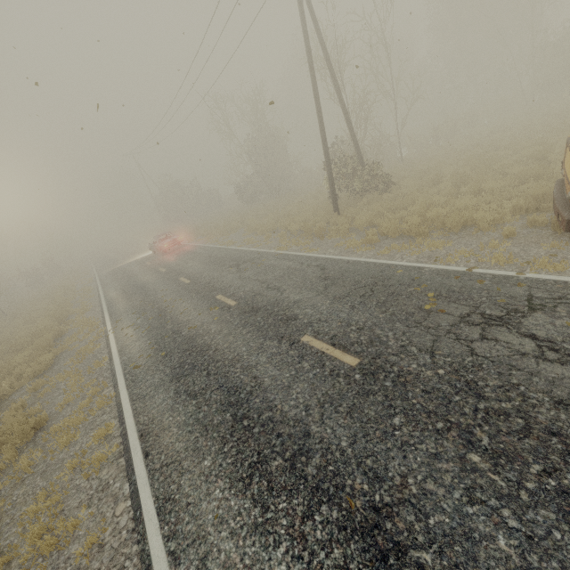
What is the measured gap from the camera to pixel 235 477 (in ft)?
12.7

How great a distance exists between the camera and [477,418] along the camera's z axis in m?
3.37

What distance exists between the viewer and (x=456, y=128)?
2336cm

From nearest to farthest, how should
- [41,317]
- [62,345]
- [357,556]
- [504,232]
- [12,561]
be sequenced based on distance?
[357,556], [12,561], [504,232], [62,345], [41,317]

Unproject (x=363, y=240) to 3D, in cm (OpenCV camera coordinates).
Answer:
(293, -167, 1060)

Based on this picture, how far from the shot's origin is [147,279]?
16.8 meters

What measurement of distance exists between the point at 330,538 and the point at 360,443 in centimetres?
103

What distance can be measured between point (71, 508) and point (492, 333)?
24.0ft

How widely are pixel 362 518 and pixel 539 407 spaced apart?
234cm

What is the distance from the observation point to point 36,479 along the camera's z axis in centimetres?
556

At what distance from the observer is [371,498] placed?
3.06m

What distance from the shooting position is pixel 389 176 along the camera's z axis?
1484cm

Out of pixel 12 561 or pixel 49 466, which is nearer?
pixel 12 561

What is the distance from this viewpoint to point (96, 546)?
13.0ft

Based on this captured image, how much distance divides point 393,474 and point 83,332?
1424cm

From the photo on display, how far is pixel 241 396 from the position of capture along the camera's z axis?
517cm

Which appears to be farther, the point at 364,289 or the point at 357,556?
the point at 364,289

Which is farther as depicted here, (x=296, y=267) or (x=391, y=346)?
(x=296, y=267)

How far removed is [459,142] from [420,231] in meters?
16.7

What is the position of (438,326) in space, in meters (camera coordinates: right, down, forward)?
(2.67, 0.72, 4.96)

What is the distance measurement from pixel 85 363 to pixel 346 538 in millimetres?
10119

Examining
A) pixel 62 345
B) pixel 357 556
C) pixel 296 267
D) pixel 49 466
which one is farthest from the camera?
pixel 62 345
